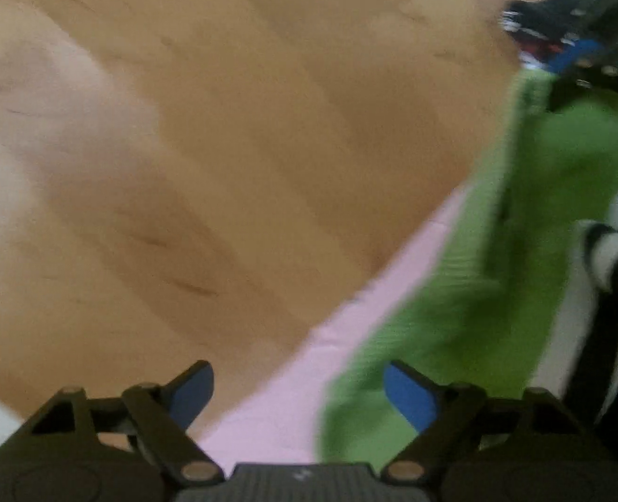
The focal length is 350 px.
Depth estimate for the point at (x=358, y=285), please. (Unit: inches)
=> 13 inches
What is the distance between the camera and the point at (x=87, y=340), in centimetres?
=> 29 centimetres
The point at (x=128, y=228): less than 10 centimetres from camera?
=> no
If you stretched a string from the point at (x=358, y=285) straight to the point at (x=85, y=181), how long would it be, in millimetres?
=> 283 millimetres
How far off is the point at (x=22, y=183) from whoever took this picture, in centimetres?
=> 25 centimetres
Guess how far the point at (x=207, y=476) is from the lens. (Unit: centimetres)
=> 5 centimetres
